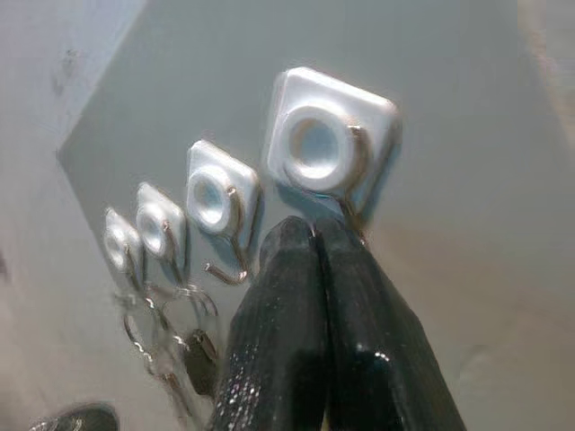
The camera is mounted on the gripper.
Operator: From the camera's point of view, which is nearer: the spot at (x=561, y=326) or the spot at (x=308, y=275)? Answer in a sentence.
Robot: Comparing the spot at (x=561, y=326) and the spot at (x=308, y=275), the smaller distance from the camera belongs to the spot at (x=308, y=275).
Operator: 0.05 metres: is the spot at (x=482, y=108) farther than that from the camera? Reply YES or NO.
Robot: YES
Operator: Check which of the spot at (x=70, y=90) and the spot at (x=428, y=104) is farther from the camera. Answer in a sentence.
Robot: Of the spot at (x=70, y=90) and the spot at (x=428, y=104), the one farther from the camera is the spot at (x=70, y=90).
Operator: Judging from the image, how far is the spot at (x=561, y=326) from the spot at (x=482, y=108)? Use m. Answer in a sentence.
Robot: A straight line from the spot at (x=561, y=326) to the spot at (x=482, y=108) would be 0.061 metres long.
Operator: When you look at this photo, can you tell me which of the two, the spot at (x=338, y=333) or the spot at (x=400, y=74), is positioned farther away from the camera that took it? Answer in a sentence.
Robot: Between the spot at (x=338, y=333) and the spot at (x=400, y=74), the object deeper in the scene is the spot at (x=400, y=74).
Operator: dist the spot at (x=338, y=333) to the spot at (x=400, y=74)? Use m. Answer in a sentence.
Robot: The distance from the spot at (x=338, y=333) to the spot at (x=400, y=74) is 0.075 metres.
